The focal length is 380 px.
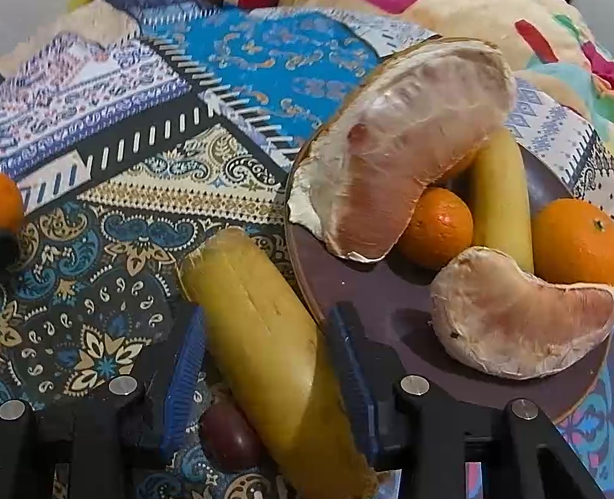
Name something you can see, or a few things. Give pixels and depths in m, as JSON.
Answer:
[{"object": "yellow cane-like stalk", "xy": [266, 338], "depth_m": 0.115}, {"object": "dark plate", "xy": [395, 308], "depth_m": 0.160}, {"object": "small dark purple fruit", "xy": [227, 433], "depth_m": 0.114}]

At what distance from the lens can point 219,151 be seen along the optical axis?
0.20 metres

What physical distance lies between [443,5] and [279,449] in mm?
525

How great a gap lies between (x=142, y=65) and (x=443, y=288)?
0.783 ft

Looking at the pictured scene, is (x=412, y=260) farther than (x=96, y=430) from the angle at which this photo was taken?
Yes

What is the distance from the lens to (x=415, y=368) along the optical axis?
0.14m

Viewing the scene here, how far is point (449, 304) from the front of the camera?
0.13 m

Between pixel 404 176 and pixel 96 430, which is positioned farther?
pixel 404 176

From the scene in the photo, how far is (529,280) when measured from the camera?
13.1 cm

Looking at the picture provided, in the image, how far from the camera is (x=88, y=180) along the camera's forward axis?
17.2 centimetres

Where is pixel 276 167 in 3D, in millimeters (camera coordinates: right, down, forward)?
(-16, -43, 196)

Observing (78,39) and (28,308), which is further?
(78,39)

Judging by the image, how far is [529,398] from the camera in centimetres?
13.8

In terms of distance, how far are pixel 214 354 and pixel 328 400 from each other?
4.2 centimetres

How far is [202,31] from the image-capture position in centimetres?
25.9

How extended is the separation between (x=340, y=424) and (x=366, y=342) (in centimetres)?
2.7

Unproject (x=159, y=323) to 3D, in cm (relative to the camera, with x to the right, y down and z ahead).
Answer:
(-5.9, 3.1, 14.4)

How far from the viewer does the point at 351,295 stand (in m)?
0.15
